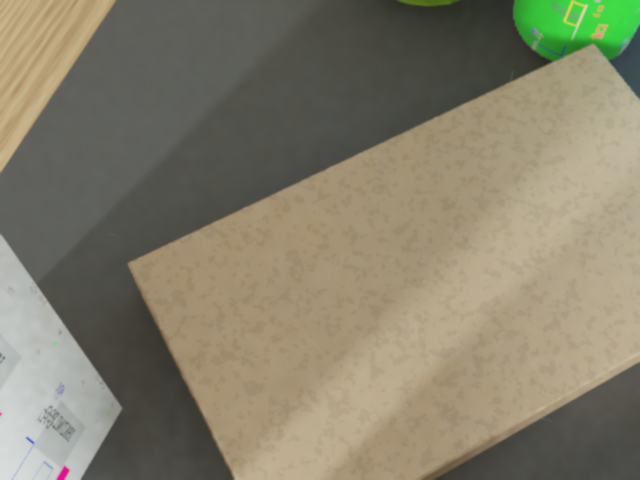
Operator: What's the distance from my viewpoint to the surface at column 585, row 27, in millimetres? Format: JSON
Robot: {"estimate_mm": 372}
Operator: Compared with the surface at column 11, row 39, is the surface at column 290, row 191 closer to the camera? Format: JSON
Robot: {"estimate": true}
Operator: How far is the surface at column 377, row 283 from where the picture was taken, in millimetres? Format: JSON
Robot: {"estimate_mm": 329}
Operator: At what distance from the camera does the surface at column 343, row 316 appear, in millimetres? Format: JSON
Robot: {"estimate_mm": 324}
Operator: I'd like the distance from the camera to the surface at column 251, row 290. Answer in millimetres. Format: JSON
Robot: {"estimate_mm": 327}
